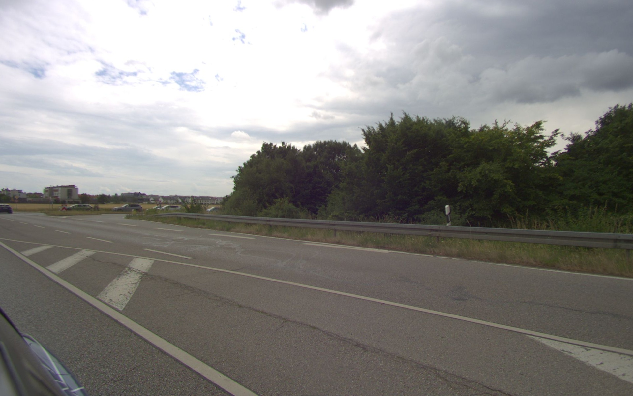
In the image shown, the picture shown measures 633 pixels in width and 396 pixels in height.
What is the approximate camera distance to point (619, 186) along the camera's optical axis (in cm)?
1382

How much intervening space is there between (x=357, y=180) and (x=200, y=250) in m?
10.7

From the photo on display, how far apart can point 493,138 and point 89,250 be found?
18.2m

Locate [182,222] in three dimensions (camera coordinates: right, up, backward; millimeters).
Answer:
(-8842, -1720, -22580)

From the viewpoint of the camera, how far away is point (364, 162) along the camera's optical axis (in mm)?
17808

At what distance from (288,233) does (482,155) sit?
10.9 metres

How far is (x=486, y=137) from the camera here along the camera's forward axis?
16.0 meters

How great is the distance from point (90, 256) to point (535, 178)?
18339 millimetres

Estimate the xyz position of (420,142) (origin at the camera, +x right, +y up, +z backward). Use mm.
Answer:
(5874, 2868, -17754)

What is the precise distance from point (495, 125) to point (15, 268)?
70.3 ft

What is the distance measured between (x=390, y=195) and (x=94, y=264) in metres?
12.4

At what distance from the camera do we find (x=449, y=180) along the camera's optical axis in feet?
60.9

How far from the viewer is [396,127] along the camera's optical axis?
69.5 feet

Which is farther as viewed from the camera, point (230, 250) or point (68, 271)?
point (230, 250)

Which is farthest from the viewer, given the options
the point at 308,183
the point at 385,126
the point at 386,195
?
the point at 308,183

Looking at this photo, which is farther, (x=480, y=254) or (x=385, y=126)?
(x=385, y=126)

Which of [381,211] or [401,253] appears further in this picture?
[381,211]

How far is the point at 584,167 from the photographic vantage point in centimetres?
1540

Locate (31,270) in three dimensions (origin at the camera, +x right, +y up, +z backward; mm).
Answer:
(-6301, -1610, -7392)

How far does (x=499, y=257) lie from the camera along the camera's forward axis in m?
7.81

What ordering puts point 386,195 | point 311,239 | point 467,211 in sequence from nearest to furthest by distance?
point 311,239 < point 467,211 < point 386,195

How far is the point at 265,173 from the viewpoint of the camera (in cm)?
2600

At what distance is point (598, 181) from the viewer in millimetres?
14734
